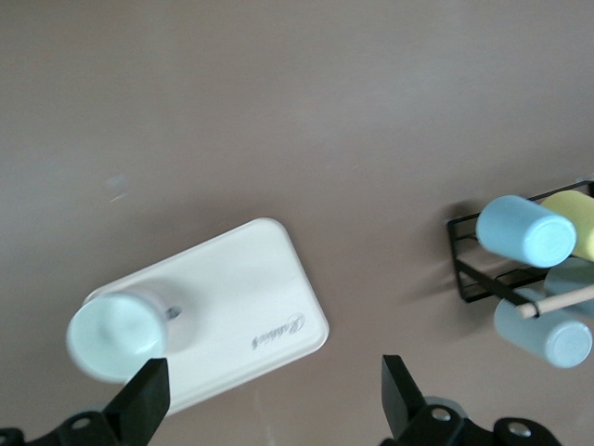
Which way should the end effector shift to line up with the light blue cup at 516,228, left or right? Right.
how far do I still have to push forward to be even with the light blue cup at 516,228 Roughly 23.9 centimeters.
